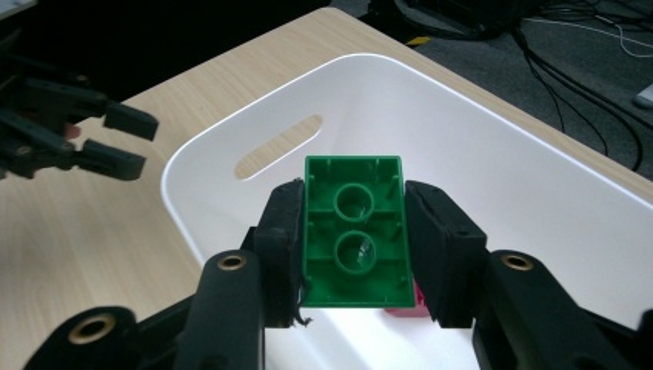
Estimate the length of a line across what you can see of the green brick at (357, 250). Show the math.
Physical span ≈ 4.8 cm
Edge pixels: (357, 156), (357, 307)
Span in the image = 307 − 156 = 151 px
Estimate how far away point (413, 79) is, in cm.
23.3
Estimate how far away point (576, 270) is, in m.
0.211
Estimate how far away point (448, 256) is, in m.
0.073
